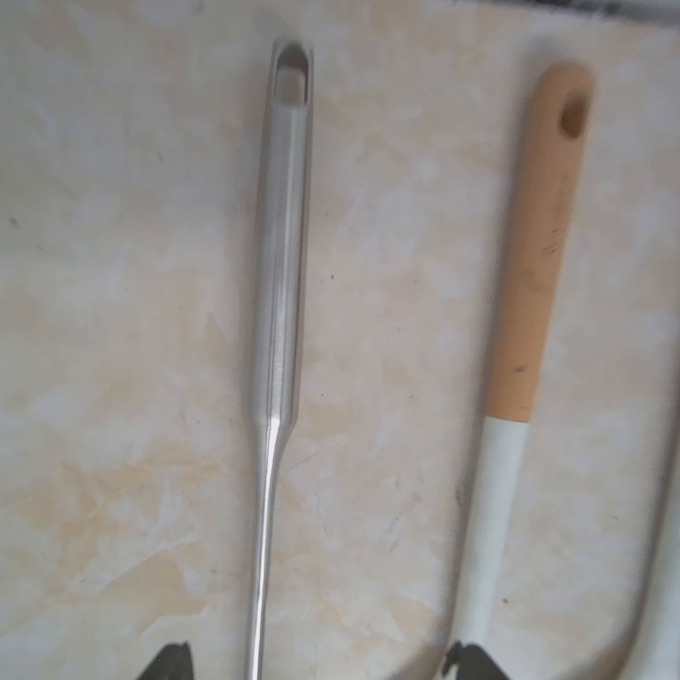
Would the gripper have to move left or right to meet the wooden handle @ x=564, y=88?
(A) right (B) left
A
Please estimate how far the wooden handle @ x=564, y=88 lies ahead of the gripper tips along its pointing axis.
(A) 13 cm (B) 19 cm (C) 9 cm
A
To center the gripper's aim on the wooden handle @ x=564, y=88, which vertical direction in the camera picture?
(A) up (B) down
A
